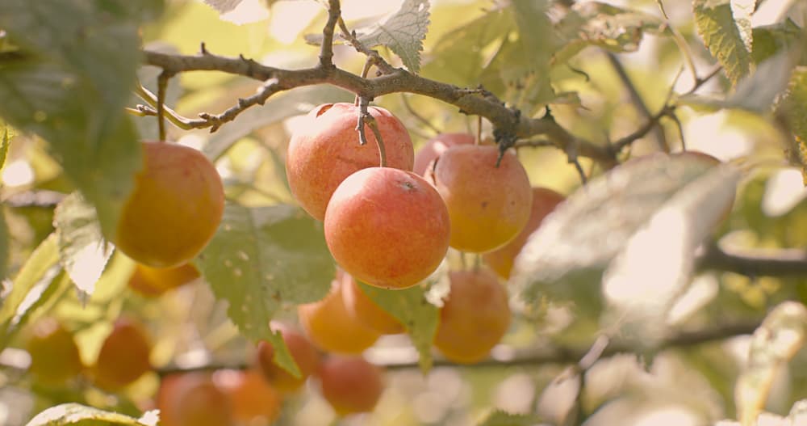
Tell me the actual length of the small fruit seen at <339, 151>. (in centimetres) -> 3.9 cm
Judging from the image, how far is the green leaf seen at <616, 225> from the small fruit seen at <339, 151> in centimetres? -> 9.9 cm
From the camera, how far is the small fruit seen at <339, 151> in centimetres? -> 36.7 cm
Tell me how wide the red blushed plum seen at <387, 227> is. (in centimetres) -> 3.6 cm
